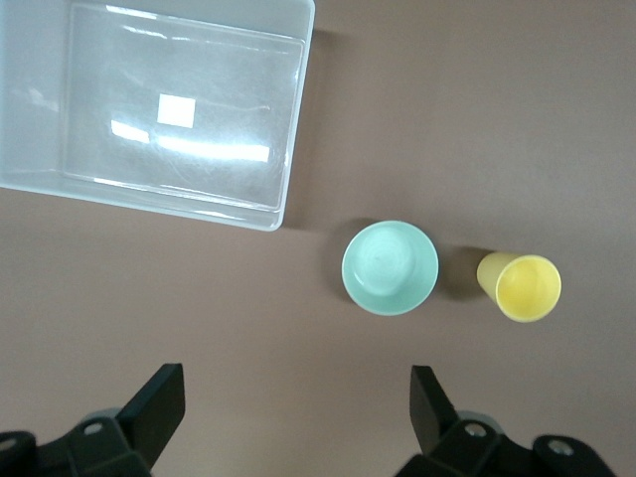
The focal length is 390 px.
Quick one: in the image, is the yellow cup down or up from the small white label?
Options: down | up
down
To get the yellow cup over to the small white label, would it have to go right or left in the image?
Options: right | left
left
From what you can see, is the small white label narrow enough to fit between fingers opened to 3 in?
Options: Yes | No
Yes
